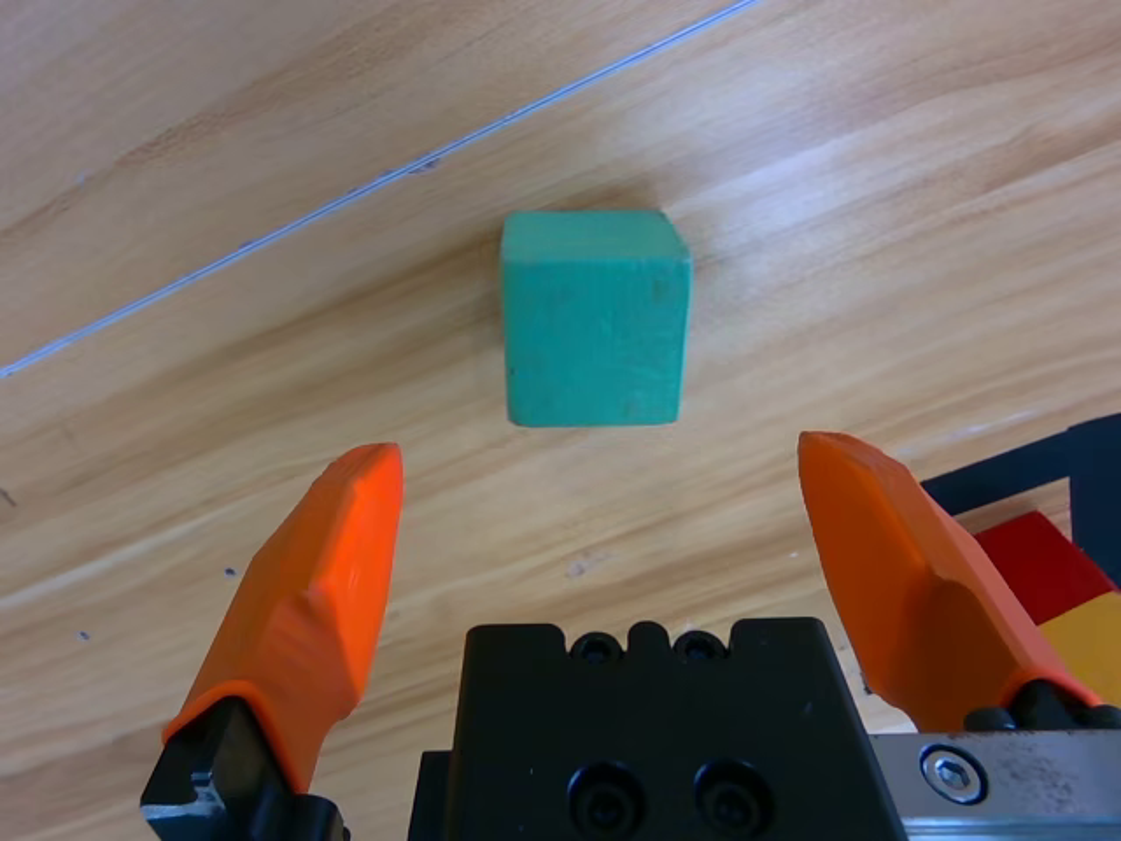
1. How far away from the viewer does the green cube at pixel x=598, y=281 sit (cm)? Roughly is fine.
14 cm
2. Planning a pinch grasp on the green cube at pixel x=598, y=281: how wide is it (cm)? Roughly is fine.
4 cm
